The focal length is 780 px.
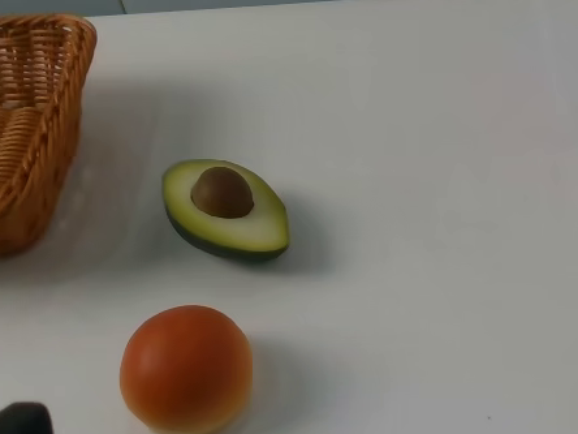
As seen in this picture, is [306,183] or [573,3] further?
[573,3]

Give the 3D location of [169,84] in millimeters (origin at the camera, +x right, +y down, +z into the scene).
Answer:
(-93, -104, 625)

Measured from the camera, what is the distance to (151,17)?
69.4 centimetres

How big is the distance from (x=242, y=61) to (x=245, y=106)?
5.6 centimetres

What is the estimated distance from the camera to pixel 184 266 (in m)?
0.497

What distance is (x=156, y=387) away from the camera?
0.389 metres

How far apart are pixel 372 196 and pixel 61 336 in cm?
21.2

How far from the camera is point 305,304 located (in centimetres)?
46.6

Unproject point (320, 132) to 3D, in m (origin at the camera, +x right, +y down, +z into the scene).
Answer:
(0.023, -0.061, 0.568)

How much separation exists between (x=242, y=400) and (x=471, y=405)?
0.121m

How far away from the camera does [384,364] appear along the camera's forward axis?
43.3cm

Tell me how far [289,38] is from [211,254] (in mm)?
232

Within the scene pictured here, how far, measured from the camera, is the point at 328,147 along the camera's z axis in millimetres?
555

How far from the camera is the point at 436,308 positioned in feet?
1.488

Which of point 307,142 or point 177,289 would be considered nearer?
point 177,289

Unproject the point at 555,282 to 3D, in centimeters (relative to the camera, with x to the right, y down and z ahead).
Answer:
(15.7, 3.8, 45.6)

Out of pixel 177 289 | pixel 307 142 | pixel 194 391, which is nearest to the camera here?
pixel 194 391

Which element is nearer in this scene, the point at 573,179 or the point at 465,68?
the point at 573,179

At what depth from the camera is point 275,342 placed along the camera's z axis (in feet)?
1.480

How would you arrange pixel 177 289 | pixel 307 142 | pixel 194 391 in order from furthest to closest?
pixel 307 142, pixel 177 289, pixel 194 391

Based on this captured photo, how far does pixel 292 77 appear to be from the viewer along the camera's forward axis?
614 mm

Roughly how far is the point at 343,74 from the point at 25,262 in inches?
10.59

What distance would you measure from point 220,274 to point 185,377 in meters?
0.110
